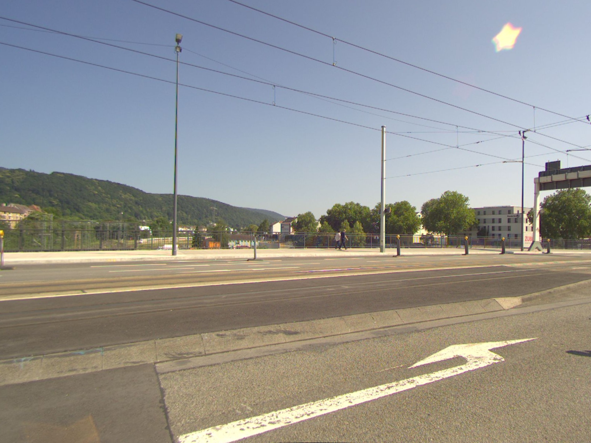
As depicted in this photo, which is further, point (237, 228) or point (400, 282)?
point (237, 228)

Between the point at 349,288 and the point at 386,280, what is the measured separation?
1.65m

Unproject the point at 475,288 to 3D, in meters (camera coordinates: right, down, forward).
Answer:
(3.93, 1.40, 7.71)

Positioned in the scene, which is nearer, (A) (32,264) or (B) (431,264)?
(B) (431,264)

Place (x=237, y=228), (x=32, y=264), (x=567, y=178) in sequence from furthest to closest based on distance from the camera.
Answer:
1. (x=567, y=178)
2. (x=237, y=228)
3. (x=32, y=264)

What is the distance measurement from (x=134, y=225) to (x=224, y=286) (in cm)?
1937

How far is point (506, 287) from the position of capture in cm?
790

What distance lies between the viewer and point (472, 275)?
32.8 feet

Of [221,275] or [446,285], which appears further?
[221,275]

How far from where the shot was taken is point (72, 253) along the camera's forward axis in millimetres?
20158

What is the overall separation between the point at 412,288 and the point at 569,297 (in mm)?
3472

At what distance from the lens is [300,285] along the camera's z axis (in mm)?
7952

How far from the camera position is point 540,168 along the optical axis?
125ft

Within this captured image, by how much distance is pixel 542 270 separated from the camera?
38.4 feet

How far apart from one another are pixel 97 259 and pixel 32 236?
6.50m

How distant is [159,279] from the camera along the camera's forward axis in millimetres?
9279

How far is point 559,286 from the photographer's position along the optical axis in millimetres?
8632

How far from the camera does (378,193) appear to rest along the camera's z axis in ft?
94.2

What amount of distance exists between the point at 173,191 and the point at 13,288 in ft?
47.1

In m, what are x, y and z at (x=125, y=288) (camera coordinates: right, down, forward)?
(-3.34, 1.27, 7.36)

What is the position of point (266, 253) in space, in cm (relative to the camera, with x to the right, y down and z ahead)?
(-184, 201, 2357)

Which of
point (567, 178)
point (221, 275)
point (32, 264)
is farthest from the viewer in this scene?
point (567, 178)

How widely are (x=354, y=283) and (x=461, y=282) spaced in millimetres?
2731
